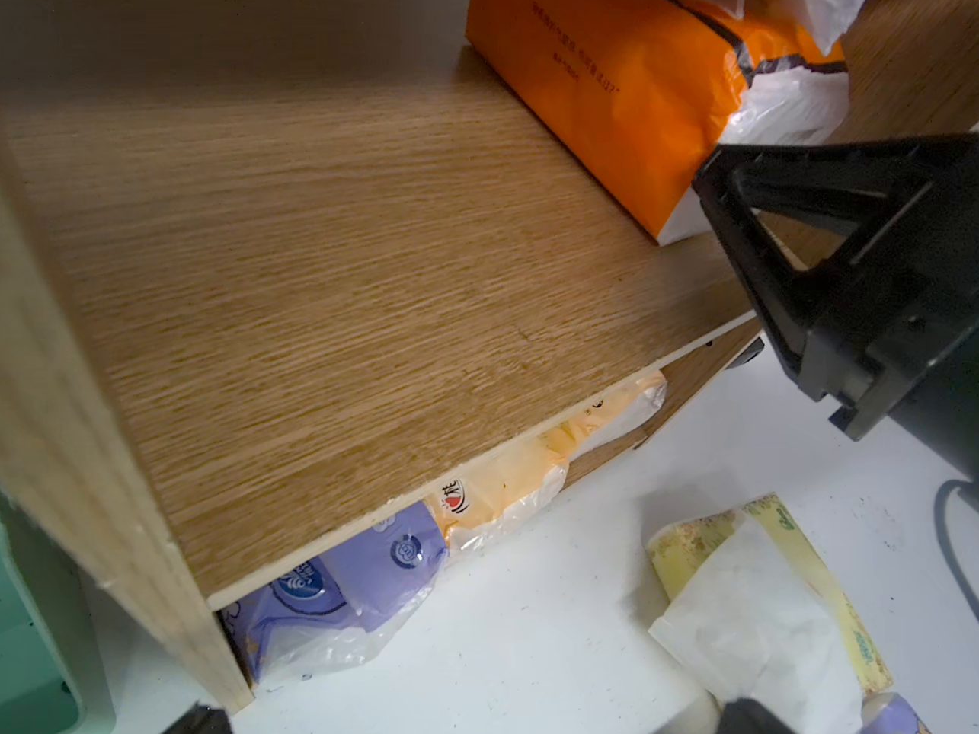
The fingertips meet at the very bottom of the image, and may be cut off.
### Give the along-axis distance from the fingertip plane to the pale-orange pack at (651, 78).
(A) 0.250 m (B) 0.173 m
(B)

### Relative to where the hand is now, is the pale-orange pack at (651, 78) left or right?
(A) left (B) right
(B)

